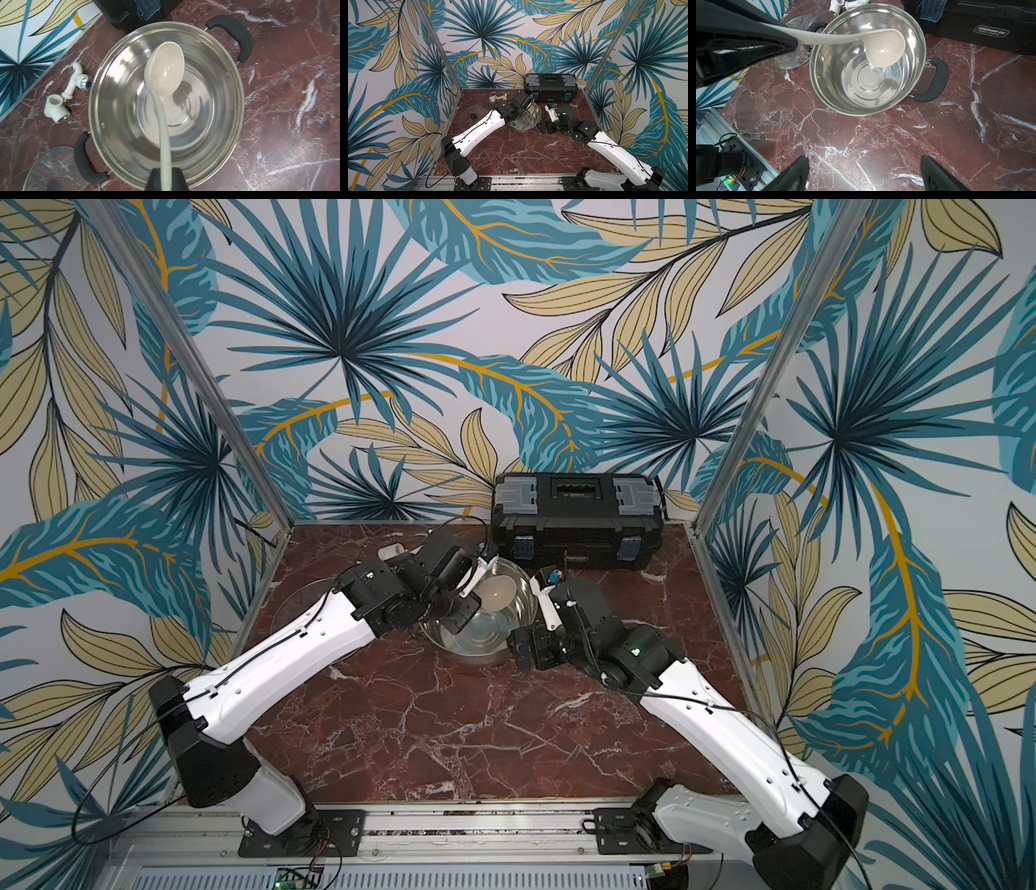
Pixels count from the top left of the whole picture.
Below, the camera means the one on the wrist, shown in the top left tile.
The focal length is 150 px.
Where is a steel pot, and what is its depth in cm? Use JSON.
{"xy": [119, 94], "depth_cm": 31.2}
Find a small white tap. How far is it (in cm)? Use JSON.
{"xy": [74, 78], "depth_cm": 40.6}
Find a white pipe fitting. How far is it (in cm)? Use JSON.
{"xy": [56, 108], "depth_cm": 38.4}
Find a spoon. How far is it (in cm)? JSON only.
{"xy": [164, 70], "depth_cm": 26.1}
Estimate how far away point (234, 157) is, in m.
0.306
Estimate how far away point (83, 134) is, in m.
0.262
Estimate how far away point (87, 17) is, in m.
0.471
